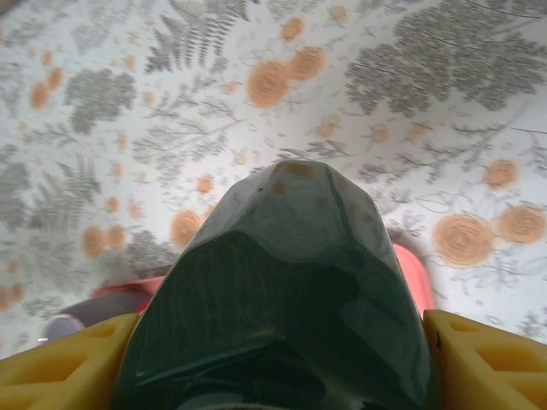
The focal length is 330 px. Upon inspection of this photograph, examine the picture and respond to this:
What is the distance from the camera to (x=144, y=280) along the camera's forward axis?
1.191 ft

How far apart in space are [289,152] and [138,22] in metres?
0.26

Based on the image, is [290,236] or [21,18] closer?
[290,236]

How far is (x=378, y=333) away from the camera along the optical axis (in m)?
0.07

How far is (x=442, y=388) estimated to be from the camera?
0.269ft

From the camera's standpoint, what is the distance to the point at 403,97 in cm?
27.3

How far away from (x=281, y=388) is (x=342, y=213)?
4.8 centimetres

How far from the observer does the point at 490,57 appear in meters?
0.25

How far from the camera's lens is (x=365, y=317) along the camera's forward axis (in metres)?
0.07

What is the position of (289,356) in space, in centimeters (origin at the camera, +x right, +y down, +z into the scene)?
(0.3, 2.9, 6.3)

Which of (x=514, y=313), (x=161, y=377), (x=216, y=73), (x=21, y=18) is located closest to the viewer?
(x=161, y=377)

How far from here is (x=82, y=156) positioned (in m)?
0.43

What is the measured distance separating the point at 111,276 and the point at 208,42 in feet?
0.96

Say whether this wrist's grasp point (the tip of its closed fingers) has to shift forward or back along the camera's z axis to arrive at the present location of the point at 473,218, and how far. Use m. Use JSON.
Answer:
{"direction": "forward", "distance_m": 0.156}

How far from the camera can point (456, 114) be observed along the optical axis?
0.842 ft

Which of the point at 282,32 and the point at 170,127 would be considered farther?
the point at 170,127

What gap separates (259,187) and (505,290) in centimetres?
23.1

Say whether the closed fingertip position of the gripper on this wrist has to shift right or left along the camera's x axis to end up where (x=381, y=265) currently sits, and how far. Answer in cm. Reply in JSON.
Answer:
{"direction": "right", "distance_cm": 2.6}

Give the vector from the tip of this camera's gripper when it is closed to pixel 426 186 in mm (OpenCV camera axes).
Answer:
(119, -50, 170)

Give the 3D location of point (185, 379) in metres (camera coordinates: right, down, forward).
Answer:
(-0.018, 0.034, 0.064)

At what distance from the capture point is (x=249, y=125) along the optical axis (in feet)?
1.09

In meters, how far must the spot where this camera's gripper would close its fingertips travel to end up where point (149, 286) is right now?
0.31

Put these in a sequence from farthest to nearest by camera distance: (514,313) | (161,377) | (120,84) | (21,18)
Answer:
(21,18) → (120,84) → (514,313) → (161,377)

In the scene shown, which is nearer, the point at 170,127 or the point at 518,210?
the point at 518,210

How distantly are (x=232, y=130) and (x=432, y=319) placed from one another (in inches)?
11.29

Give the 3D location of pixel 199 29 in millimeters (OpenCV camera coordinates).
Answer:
(-83, -191, 361)
